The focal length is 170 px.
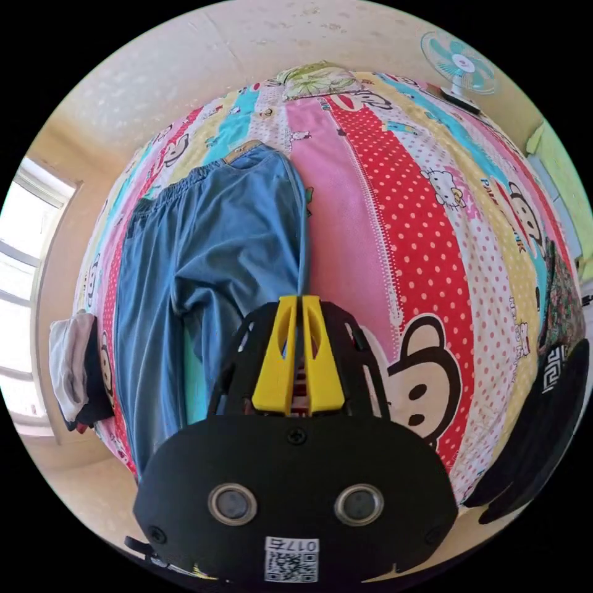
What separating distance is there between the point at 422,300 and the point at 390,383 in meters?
0.096

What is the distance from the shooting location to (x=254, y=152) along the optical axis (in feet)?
0.786

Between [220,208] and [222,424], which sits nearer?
[222,424]

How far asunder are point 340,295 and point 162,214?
1.203 feet

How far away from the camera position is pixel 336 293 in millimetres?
179

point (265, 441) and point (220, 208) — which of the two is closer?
point (265, 441)

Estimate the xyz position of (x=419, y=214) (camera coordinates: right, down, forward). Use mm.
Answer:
(162, -117, 171)

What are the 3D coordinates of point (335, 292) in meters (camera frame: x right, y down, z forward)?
(0.043, -0.012, 0.180)

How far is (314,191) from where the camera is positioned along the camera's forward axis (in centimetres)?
20.7

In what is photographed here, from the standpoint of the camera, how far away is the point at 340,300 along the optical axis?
17.7 centimetres

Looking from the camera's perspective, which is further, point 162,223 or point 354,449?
point 162,223

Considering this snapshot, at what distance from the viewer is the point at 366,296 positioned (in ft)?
0.564

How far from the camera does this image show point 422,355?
5.83 inches

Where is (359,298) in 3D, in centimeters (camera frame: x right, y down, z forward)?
(6.7, -0.6, 17.3)

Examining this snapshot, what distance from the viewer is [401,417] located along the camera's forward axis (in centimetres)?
14.0

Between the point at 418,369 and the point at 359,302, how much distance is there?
0.098 meters

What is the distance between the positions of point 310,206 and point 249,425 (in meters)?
0.232

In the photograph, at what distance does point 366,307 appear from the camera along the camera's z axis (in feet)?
0.556

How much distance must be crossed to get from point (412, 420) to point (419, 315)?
0.382 feet

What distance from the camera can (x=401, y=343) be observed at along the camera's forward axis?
0.511 feet

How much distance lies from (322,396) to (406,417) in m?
0.160
